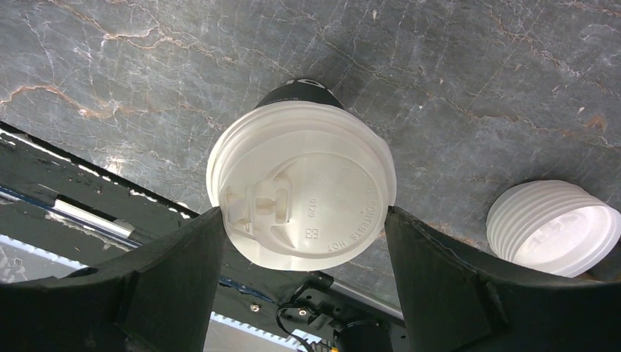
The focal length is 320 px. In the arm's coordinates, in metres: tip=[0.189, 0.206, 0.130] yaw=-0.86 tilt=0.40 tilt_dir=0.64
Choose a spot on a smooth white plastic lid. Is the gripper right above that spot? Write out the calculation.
Smooth white plastic lid: at (302, 179)
Where the gripper would land: (305, 212)
Offset right in the picture ≈ -0.001 m
Offset up in the picture ≈ 0.021 m
Picture right, in the arm's axes = (cos(yaw), sin(yaw)) = (cos(-0.86), sin(-0.86)) = (0.652, -0.758)
Picture up, in the arm's axes = (-sin(yaw), cos(yaw)) = (0.758, 0.652)
Move = offset right * picture right + offset up * picture up = -0.001 * (0.652, -0.758) + 0.021 * (0.758, 0.652) = (0.015, 0.014) m
Goal = tip + move = (0.189, 0.206) + (0.015, 0.014) = (0.204, 0.220) m
Length of the move = sqrt(0.015^2 + 0.014^2) = 0.021 m
Lined up (within 0.02 m)? 0.021 >= 0.02, so no
